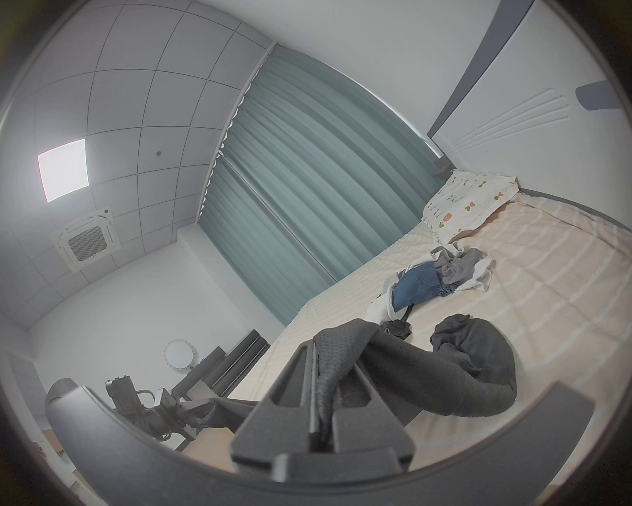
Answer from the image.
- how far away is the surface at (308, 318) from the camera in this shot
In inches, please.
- 57.0 in.
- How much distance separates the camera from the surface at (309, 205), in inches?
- 75.5 in.
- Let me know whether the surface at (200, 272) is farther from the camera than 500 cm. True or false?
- False.
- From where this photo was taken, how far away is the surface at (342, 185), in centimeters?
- 166.4 cm.
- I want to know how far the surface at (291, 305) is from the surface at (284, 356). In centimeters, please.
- 175.6 cm.
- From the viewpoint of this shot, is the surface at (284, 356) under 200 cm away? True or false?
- True.
